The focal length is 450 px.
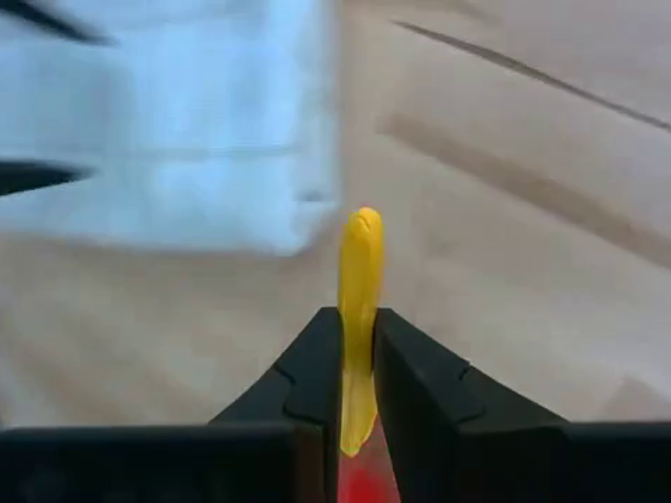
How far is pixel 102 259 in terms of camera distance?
10.16 inches

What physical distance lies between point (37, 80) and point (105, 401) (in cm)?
18.7

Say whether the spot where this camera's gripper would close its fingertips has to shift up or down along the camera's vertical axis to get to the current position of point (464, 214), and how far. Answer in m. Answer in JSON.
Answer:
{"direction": "up", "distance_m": 0.033}

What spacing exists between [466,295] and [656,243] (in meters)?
0.070

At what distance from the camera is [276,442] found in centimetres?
3.4

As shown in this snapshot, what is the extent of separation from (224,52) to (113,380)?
0.204 meters

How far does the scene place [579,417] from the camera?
0.609ft

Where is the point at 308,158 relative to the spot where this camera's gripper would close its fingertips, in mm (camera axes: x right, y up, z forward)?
(-19, 56, 78)

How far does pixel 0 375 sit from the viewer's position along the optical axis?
30.9 centimetres

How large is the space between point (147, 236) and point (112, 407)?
5.20 inches

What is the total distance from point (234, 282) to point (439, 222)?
0.349 ft

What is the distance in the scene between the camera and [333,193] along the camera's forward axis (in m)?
0.205

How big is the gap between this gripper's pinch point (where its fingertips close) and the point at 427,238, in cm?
9.3

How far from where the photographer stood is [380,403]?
9.6cm

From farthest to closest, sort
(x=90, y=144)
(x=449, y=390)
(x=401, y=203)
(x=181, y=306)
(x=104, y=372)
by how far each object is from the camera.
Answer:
1. (x=104, y=372)
2. (x=181, y=306)
3. (x=90, y=144)
4. (x=401, y=203)
5. (x=449, y=390)

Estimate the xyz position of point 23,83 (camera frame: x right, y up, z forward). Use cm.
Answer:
(-16.3, 8.8, 23.1)

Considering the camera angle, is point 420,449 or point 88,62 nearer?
point 420,449

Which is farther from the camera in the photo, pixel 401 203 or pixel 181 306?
pixel 181 306

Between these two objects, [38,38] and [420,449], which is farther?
[38,38]

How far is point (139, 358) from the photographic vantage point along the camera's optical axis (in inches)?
10.26

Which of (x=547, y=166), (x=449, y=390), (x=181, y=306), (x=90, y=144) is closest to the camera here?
(x=449, y=390)

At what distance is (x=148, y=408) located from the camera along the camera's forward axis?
0.867ft

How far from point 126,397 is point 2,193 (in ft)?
0.447

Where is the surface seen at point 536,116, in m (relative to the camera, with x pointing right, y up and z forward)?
(0.076, 0.051, 0.173)

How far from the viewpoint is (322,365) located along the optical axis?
0.244ft

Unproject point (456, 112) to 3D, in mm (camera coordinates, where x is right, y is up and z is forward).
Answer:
(48, 55, 182)

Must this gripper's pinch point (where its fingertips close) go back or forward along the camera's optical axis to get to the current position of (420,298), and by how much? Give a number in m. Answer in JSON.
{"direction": "forward", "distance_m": 0.090}
